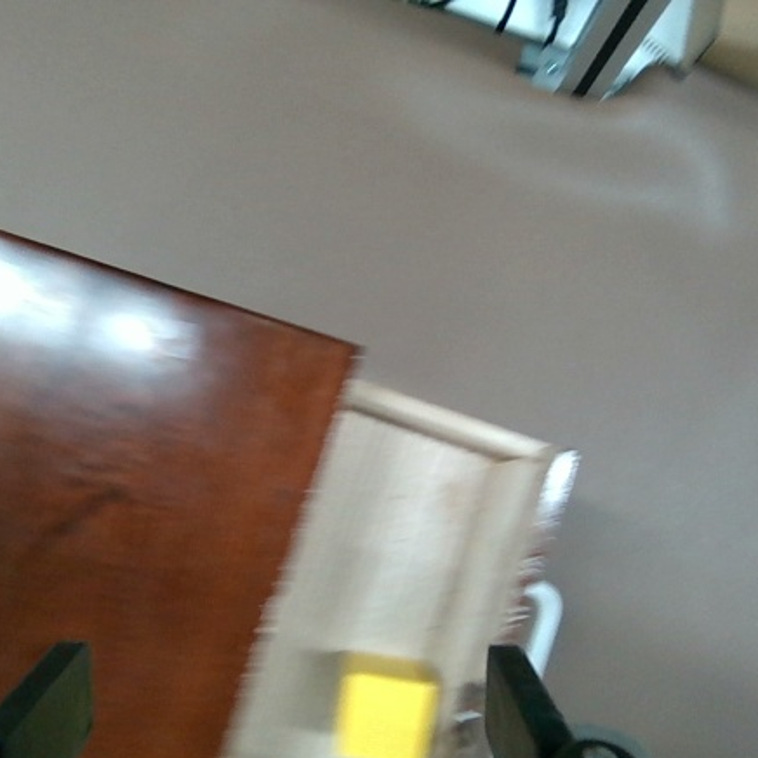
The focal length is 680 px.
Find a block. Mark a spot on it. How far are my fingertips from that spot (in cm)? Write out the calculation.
Where the fingertips would meet: at (288, 679), depth ≈ 16.4 cm
Block: at (388, 717), depth ≈ 38.6 cm
Ahead = object depth - fingertip depth = 38.6 - 16.4 = 22.2 cm
Right of the fingertips ≈ 4.4 cm
Down from the fingertips ≈ 10.6 cm
Distance = √(ahead² + right² + down²) = √(22.2² + 4.4² + 10.6²) = 25.0 cm
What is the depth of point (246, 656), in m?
0.349
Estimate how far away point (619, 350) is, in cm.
57.1
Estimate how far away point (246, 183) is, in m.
0.586
